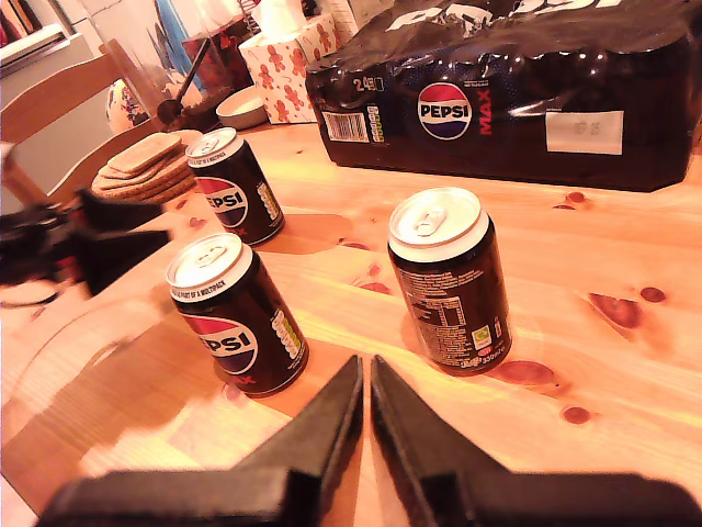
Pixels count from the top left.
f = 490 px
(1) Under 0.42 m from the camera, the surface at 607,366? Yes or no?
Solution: Yes.
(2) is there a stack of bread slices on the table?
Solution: yes, there is
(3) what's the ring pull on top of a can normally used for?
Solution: opening the can
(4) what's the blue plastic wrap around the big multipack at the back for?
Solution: the wrap around the big multipack is actually black, not blue.
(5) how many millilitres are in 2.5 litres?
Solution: there are 2,500 millilitres in 2.5 litres.
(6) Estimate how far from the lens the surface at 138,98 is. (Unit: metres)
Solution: 0.873
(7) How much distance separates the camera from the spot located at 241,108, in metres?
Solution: 0.848
